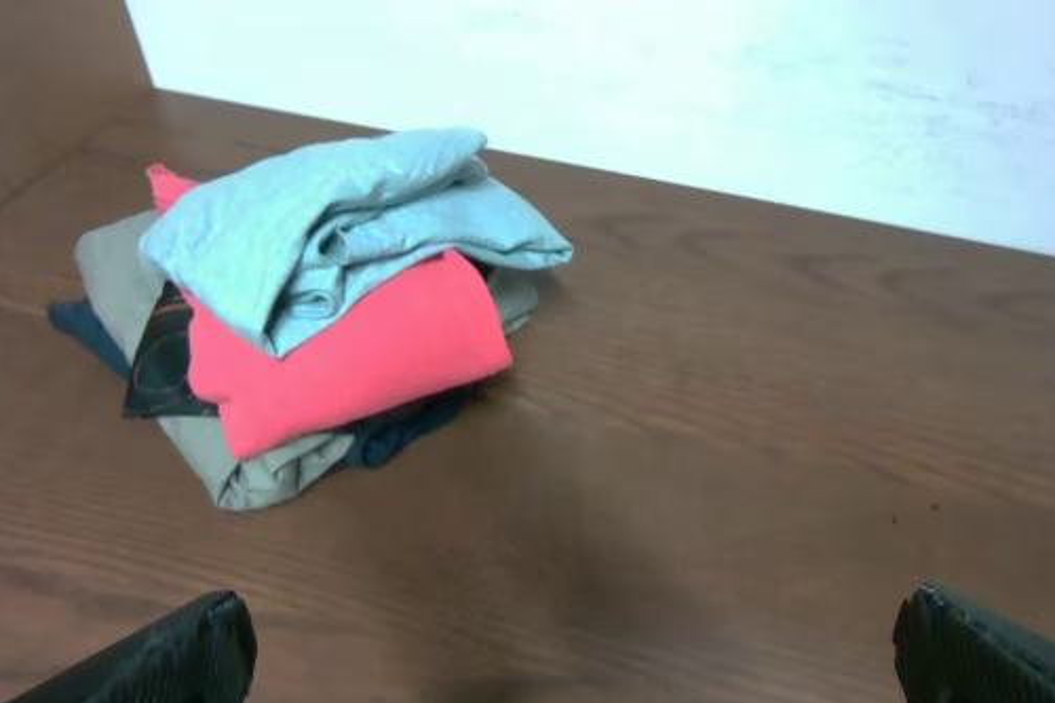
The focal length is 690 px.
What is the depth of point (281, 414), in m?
0.39
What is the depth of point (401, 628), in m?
0.40
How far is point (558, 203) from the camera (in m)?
0.69
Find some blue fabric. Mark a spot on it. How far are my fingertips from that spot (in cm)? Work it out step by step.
Where the fingertips would meet: pixel (570, 622), depth ≈ 9.5 cm
Blue fabric: pixel (283, 239), depth ≈ 37.0 cm
Forward = object depth - fingertip depth = 37.0 - 9.5 = 27.5 cm
Right of the fingertips ≈ -15.8 cm
Down from the fingertips ≈ -11.0 cm
Straight-line distance = √(forward² + right² + down²) = √(27.5² + (-15.8)² + (-11.0)²) = 33.6 cm
